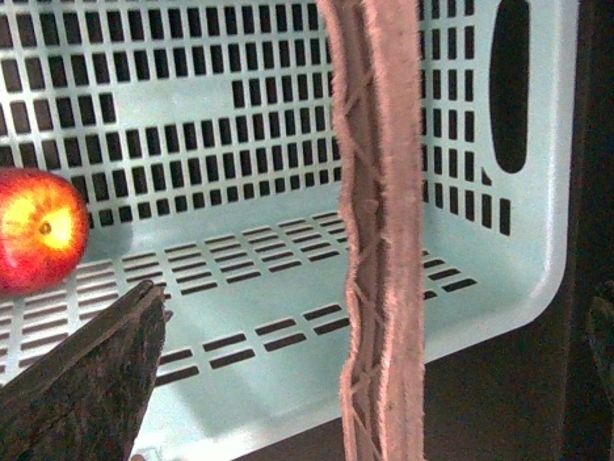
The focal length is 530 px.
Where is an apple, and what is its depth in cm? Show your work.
Position in the image: (7, 229)
Opposite edges: (7, 168), (7, 296)
Size in pixels = 296 − 168 = 128 px
Physical size ≈ 7.1 cm
Distance from the camera = focal length × physical size / size in pixels = 530 × 7.1 / 128 = 29.4 cm
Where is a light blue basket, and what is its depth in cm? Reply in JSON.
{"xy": [236, 24], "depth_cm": 38.3}
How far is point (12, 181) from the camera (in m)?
0.290
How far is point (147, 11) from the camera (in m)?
0.348
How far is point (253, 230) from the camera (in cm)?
41.3
